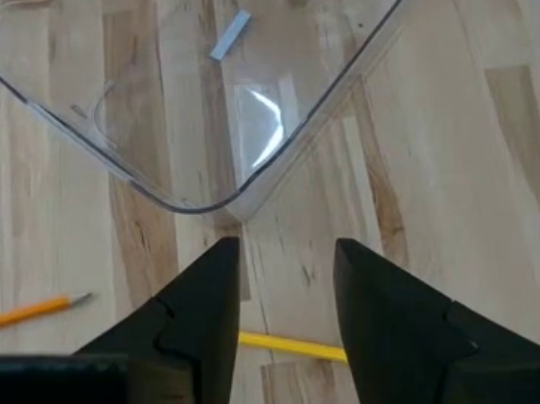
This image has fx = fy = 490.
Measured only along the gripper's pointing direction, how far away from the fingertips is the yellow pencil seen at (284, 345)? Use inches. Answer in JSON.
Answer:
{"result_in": 5.8}
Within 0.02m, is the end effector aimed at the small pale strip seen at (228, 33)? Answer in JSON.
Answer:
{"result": false}
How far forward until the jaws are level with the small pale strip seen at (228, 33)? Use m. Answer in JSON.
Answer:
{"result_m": 0.284}
